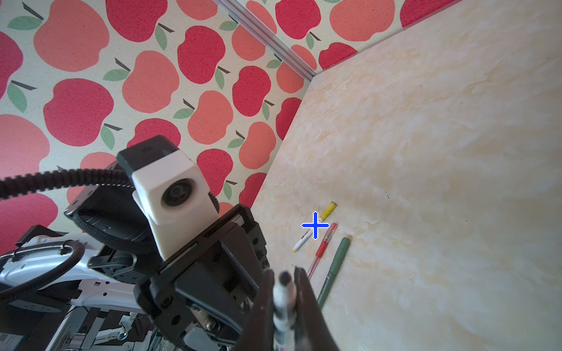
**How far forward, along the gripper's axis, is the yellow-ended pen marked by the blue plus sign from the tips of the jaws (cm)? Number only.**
25.1

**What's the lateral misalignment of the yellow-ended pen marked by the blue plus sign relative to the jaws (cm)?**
right 7.0

